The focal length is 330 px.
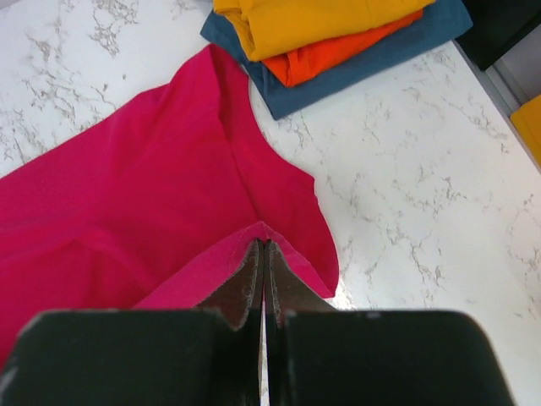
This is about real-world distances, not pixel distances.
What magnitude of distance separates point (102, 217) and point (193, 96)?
16.7cm

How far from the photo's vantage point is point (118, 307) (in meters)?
0.344

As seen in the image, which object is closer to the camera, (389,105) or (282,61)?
(282,61)

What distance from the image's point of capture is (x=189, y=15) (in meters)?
0.409

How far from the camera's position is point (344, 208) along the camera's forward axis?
0.352 meters

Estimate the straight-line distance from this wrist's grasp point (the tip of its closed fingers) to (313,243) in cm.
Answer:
19.7

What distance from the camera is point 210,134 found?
36.1 cm

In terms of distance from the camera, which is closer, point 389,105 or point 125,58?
point 389,105

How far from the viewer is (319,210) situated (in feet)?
1.148

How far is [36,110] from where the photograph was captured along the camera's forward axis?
0.401 metres

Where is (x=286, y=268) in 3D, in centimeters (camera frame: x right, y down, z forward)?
(0.6, 2.2, 11.1)

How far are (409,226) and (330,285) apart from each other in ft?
0.342

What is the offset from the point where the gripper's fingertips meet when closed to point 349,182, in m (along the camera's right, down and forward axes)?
(0.089, -0.044, 0.207)

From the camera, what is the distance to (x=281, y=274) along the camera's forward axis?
0.104m

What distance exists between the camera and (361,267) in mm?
339

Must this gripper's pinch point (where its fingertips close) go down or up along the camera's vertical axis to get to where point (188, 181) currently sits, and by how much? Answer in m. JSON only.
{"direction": "up", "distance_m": 0.045}

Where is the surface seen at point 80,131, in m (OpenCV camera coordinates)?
(-0.225, -0.086, 0.391)

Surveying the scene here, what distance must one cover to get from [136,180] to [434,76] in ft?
1.165

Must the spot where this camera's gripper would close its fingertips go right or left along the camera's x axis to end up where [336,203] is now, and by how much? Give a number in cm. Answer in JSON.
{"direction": "right", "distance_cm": 7.4}

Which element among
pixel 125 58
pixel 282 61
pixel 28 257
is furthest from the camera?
pixel 125 58

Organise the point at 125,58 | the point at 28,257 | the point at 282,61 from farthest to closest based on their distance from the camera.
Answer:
1. the point at 125,58
2. the point at 28,257
3. the point at 282,61

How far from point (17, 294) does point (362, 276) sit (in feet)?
1.210

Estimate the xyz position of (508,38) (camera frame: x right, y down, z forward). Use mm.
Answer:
(251, -173, 342)

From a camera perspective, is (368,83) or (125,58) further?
(125,58)

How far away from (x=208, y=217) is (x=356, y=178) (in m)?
0.165

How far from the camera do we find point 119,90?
39.7 centimetres

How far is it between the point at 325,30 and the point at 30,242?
384 millimetres
